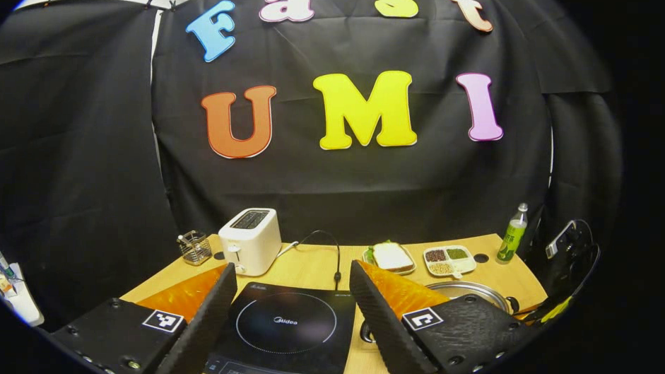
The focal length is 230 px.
As for the white toaster at column 249, row 240 and pixel column 418, row 87, the farther away is pixel column 418, row 87.
As for pixel column 114, row 84 and the cooktop at column 285, row 336, the farther away is pixel column 114, row 84.
The distance from the camera to pixel column 196, row 42 is 0.652 metres.
Going straight from the cooktop at column 285, row 336 to the white toaster at column 249, row 240 covers 0.289 metres.
By my estimate, pixel column 466, row 223 is 0.789 metres from the camera.
